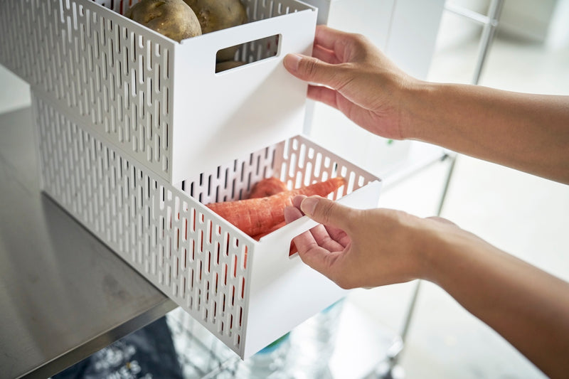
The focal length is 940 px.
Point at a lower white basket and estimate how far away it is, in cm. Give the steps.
Location: (195, 232)
Endpoints: (42, 161), (343, 292)
Apparent span = √((343 − 42)² + (292 − 161)²) = 328 px
Physical span ≈ 29.6 cm
Distance = focal length × physical span / apparent span = 940 × 29.6 / 328 = 84.8 cm
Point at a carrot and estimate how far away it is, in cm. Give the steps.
Location: (267, 207)
Endpoints: (223, 217), (344, 183)
Apparent span = √((344 − 223)² + (217 − 183)²) = 126 px
Physical span ≈ 11.6 cm
Distance = focal length × physical span / apparent span = 940 × 11.6 / 126 = 86.5 cm
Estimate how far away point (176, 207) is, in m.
0.807
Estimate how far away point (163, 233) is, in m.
0.836
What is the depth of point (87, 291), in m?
0.879
